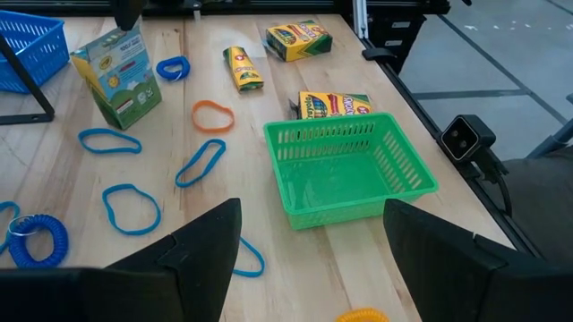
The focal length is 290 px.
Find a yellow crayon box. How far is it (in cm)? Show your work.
Position in the image: (299, 40)
Edges: (270, 46), (329, 34)
Apparent size = √((329 - 270)² + (46 - 34)²) = 60 px
Physical size ≈ 10.7 cm
Depth = focal length × physical size / apparent size = 290 × 10.7 / 60 = 51.7 cm
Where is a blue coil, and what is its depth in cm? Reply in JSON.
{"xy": [40, 222], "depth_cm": 26.8}
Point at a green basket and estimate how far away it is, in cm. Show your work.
Position in the image: (349, 165)
Edges: (343, 116), (362, 217)
Apparent size = √((362 - 343)² + (217 - 116)²) = 103 px
Physical size ≈ 11.5 cm
Depth = focal length × physical size / apparent size = 290 × 11.5 / 103 = 32.4 cm
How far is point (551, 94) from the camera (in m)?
2.051
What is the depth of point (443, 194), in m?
0.342
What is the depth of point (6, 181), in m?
0.301
